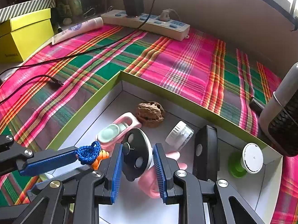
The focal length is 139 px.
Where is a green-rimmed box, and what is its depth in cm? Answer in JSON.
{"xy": [83, 108], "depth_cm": 13.3}
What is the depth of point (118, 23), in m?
0.329
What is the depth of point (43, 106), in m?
0.176
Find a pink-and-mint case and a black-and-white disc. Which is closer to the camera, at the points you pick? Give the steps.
Pink-and-mint case: pixel (115, 131), depth ≈ 13.0 cm
Black-and-white disc: pixel (137, 155), depth ≈ 10.8 cm
Comparison: 10.8 < 13.0
Closer to the camera: black-and-white disc
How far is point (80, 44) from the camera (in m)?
0.274
